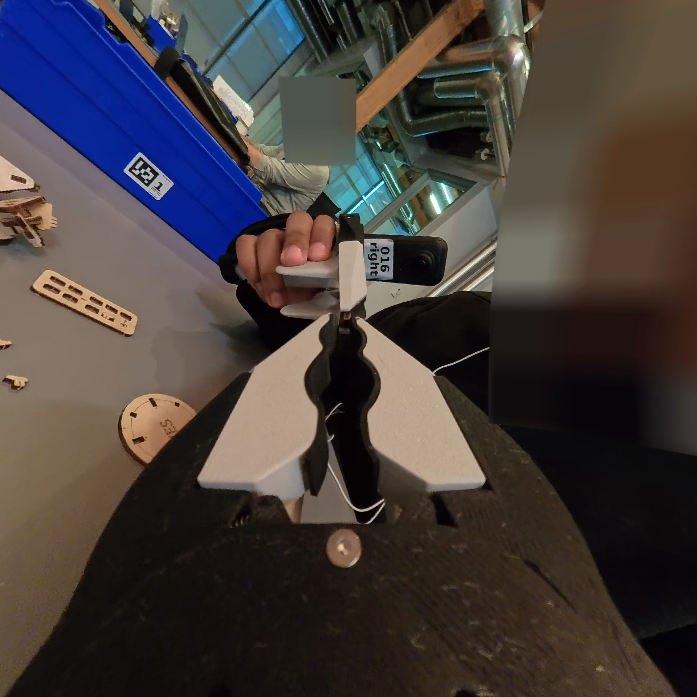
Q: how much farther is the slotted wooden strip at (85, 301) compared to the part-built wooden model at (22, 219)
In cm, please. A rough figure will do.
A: 3 cm.
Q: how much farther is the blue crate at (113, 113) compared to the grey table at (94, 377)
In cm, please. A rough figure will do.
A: 13 cm.
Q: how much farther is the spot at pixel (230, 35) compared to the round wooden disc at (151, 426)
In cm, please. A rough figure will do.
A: 465 cm.
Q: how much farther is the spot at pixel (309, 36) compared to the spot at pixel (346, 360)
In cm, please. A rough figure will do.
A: 430 cm.
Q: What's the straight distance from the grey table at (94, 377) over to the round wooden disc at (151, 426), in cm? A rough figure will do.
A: 4 cm.
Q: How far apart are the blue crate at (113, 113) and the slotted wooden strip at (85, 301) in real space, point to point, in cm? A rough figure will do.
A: 25 cm.
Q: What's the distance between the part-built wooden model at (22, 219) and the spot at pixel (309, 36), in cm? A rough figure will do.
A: 678 cm.
